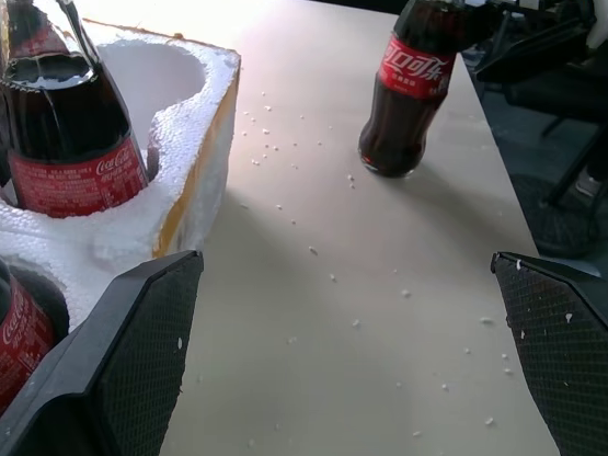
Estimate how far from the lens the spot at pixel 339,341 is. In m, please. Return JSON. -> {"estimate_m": 0.243}
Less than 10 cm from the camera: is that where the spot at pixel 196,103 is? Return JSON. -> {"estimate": false}
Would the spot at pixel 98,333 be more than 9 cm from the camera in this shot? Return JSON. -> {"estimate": false}
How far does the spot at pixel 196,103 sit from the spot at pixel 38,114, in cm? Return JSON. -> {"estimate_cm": 8.6}
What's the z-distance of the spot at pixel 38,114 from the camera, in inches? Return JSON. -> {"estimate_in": 5.7}
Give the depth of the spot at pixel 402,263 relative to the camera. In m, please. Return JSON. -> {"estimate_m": 0.293}
